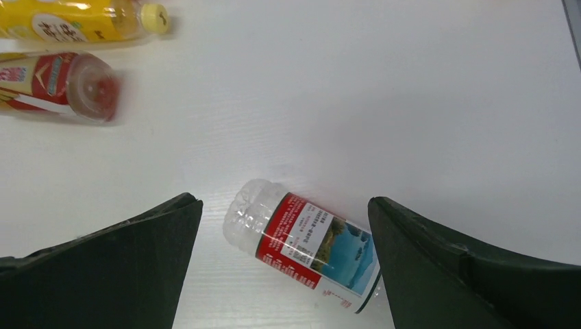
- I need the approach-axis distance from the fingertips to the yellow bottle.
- Around 9.1 inches to go.
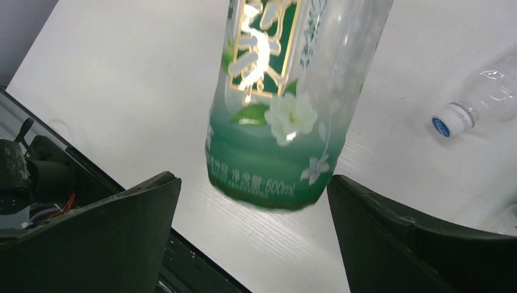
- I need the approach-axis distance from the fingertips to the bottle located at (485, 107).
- Around 5.5 inches to go.
